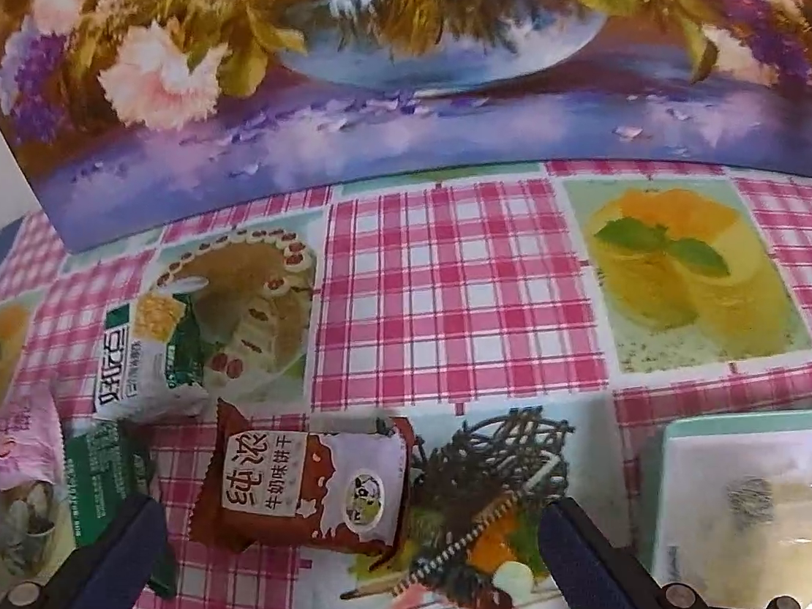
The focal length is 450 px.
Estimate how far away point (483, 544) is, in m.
0.148
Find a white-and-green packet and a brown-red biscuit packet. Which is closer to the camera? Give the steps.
White-and-green packet: at (150, 364), depth ≈ 19.8 cm
Brown-red biscuit packet: at (303, 484), depth ≈ 15.2 cm
Compare the depths: 15.2 < 19.8
Closer: brown-red biscuit packet
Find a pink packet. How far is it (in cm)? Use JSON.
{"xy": [18, 442], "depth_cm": 19.7}
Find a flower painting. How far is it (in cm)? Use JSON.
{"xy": [376, 12], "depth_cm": 17.3}
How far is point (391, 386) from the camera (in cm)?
18.6
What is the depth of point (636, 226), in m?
0.185
